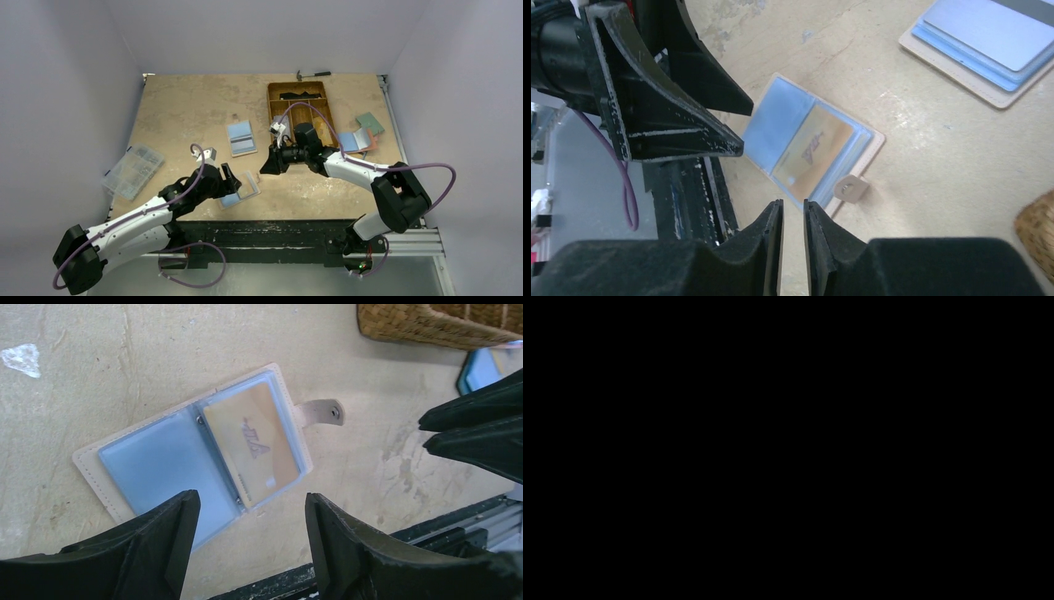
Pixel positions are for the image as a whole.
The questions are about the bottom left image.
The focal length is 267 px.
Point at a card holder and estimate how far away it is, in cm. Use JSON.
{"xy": [190, 449], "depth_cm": 18.8}
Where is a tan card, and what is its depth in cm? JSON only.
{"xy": [253, 444], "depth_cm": 20.7}
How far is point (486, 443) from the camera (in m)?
0.143
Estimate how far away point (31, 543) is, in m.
0.154
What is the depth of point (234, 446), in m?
0.200
